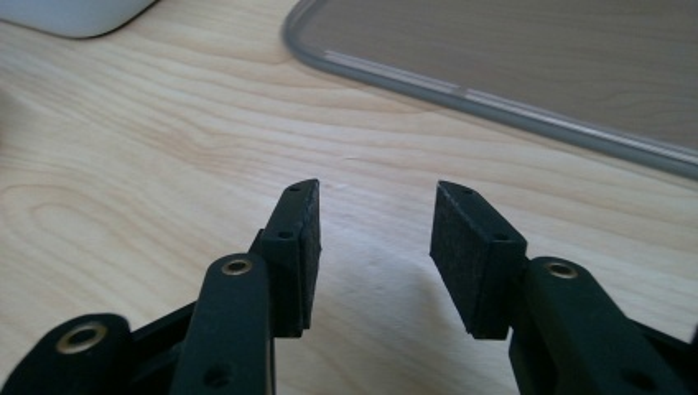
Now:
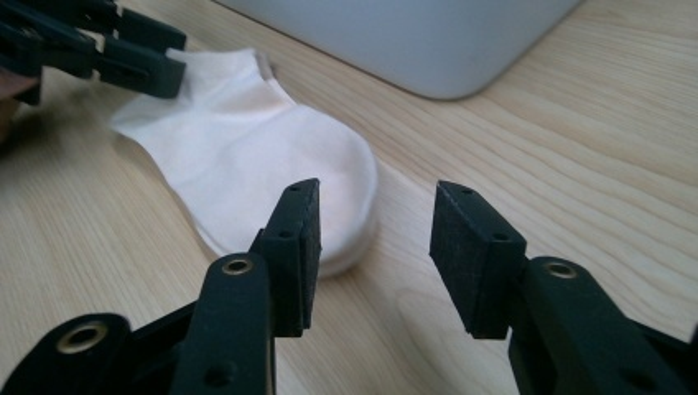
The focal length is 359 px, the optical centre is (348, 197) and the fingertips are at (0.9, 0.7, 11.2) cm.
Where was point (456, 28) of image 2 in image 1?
out of view
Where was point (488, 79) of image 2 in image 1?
[132, 15]
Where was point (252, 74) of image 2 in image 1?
out of view
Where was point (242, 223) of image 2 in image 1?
out of view
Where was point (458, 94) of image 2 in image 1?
[103, 30]
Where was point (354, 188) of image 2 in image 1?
out of view
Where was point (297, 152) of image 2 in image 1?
out of view
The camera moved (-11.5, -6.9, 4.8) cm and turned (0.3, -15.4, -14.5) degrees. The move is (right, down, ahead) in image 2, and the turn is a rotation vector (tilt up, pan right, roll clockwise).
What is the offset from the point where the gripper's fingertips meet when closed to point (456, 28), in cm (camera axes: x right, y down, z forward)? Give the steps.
Match in image 1: out of view, so can't triangulate
Depth by eye ≈ 15.4 cm
Right of the camera = (x − centre x) × depth / focal length = (456 − 348) × 15.4 / 359 = 4.6 cm
Down from the camera = (y − centre y) × depth / focal length = (28 − 197) × 15.4 / 359 = -7.2 cm
From the fingertips = (right, down, depth) − fingertips = (4.6, -7.2, 15.4) − (0.9, 0.7, 11.2) = (3.7, -7.9, 4.2) cm
Between the fingers? no
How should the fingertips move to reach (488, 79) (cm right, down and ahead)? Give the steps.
Match in image 1: (132, 15)
Lens distortion: small
Corrected for the turn = (132, 15) rotated by (-0.3, 15.4, 14.5) degrees = (292, 2)
Shift in x = 292 − 488 = -196 px
Pixels from centre = 292 − 348 = -56 px
Depth = (focal length × move right − pixels from centre × move ahead) / shift = (359 × (-11.5) − (-56) × 4.8) / (-196) = (-4128.5 − (-268.8)) / (-196) = -3859.7 / (-196) = 19.7 cm
Right of the camera = (x − centre x) × depth / focal length = (488 − 348) × 19.7 / 359 = 7.7 cm
Down from the camera = (y − centre y) × depth / focal length = (79 − 197) × 19.7 / 359 = -6.5 cm
From the fingertips = (right, down, depth) − fingertips = (7.7, -6.5, 19.7) − (0.9, 0.7, 11.2) = (6.8, -7.2, 8.5) cm
Between the fingers? no
